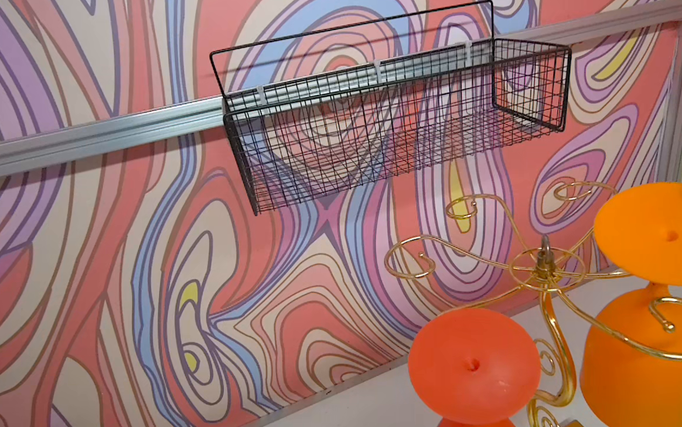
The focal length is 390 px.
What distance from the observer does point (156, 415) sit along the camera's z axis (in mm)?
632

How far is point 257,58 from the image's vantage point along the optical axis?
530 millimetres

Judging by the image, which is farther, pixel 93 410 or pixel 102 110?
pixel 93 410

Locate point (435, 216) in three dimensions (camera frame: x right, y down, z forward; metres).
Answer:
(0.165, 0.007, 0.657)

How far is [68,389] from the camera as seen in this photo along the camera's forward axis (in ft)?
1.928

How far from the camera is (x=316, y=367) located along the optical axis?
0.680 m

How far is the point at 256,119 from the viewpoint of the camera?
0.540 metres

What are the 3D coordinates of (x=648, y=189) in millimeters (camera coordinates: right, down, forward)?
(196, -14, 225)

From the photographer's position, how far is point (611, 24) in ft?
1.906

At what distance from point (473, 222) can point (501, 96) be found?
203 millimetres

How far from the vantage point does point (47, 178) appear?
513 mm

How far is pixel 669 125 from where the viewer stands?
27.46 inches

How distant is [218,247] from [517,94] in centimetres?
50.9

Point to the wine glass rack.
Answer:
[542,262]

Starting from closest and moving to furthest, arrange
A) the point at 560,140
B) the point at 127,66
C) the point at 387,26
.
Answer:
the point at 127,66
the point at 387,26
the point at 560,140

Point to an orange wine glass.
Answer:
(643, 379)

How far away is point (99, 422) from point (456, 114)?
0.687 metres

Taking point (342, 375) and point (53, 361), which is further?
point (342, 375)

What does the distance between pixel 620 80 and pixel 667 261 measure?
0.619 metres
